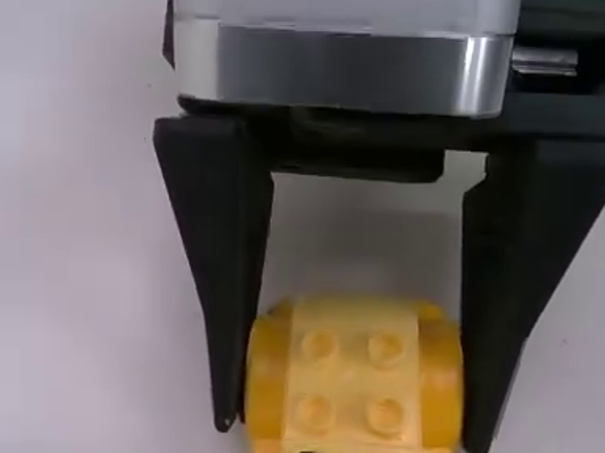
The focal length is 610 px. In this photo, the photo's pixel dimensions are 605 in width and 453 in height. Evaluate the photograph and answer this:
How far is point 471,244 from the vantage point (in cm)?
16.4

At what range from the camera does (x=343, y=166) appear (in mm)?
167

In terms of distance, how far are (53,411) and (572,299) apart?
0.547ft

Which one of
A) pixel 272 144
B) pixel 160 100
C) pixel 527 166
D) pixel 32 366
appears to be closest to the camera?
pixel 527 166

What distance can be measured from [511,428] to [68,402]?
0.134 m

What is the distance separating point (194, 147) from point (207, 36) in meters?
0.030

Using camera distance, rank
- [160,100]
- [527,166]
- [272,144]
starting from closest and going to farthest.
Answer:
1. [527,166]
2. [272,144]
3. [160,100]

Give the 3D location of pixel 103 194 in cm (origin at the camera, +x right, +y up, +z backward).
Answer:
(-7.4, 1.2, -22.8)

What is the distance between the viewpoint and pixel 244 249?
14.0 cm

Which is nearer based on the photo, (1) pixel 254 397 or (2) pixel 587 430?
(1) pixel 254 397

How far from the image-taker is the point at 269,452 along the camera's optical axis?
0.145 m

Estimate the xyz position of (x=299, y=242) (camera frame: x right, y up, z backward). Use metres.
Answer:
(-0.001, -0.006, -0.211)

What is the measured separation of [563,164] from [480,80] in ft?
0.112

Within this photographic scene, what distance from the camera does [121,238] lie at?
0.712ft

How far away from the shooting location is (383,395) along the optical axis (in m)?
0.140

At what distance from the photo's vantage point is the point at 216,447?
0.574 feet

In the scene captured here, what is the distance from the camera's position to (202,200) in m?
0.135

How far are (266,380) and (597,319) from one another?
10.9cm

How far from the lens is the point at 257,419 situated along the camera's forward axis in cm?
14.7

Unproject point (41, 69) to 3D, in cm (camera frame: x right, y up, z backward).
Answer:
(-11.4, 6.9, -26.8)

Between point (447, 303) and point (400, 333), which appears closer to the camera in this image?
point (400, 333)

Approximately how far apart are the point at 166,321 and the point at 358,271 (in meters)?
0.066

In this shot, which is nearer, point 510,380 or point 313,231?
point 510,380
